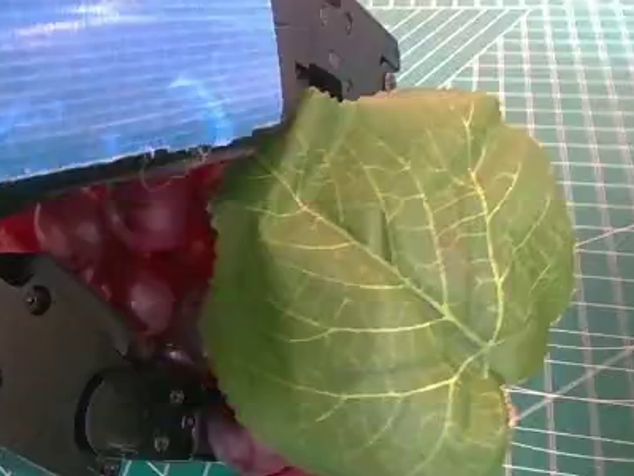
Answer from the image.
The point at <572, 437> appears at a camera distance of fourteen centimetres.
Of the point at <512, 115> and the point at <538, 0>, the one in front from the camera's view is the point at <512, 115>.
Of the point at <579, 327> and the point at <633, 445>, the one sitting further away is the point at <579, 327>.
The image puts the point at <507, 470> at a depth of fourteen centimetres.
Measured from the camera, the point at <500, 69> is twenty-six centimetres away.
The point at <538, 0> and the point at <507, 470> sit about twenty-five centimetres from each other.
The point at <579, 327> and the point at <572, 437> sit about three centimetres from each other.
